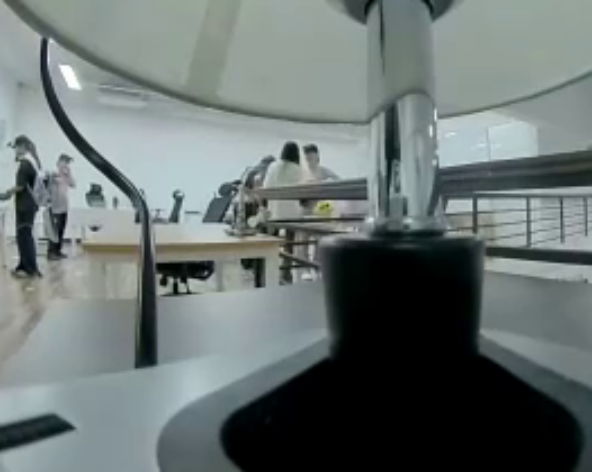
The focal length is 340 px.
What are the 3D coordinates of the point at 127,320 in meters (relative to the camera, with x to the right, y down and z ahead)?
(-0.254, 0.127, 0.528)

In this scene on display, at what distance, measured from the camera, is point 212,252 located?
1.574 metres

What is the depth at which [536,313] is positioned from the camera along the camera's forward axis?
1.436 ft

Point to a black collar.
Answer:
(399,297)

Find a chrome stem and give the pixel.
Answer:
(399, 129)

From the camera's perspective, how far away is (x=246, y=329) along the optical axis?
1.648 ft

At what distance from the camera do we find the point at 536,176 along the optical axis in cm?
67.4

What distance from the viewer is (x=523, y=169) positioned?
2.324 feet

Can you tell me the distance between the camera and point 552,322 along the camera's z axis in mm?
394

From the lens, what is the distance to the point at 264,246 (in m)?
1.681

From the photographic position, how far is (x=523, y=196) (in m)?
4.956
